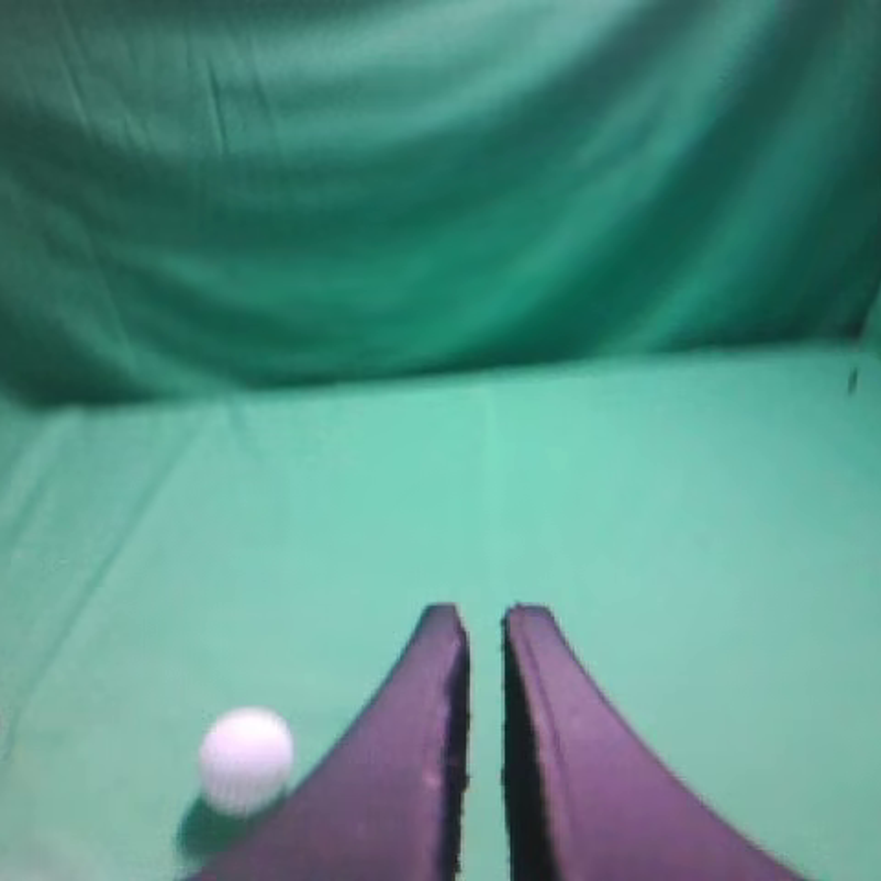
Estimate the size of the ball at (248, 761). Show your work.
True span ≈ 3.8 cm
Endpoints: (199, 761), (292, 761)
Span in the image = 292 - 199 = 93 px
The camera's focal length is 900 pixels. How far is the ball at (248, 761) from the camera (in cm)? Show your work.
Depth = focal length * true span / span in the image = 900 * 3.8 / 93 = 36.8 cm
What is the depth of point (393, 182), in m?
0.71
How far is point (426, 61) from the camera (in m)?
0.66
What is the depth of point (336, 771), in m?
0.08
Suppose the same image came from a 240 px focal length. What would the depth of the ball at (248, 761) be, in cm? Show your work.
Depth = focal length * true span / span in the image = 240 * 3.8 / 93 = 9.8 cm
